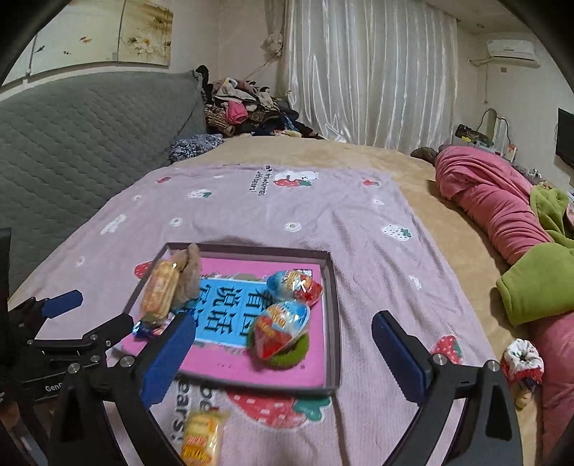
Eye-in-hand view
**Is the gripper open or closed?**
The gripper is open.

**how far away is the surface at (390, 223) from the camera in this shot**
0.486 m

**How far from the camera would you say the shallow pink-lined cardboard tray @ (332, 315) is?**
0.287 m

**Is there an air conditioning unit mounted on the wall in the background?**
Yes, there is.

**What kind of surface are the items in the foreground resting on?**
They are resting on a table covered with a pale, patterned tablecloth.

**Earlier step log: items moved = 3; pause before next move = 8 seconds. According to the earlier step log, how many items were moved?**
The log says 3 items were moved.

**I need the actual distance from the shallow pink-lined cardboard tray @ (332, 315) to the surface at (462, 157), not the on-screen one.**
0.731 m

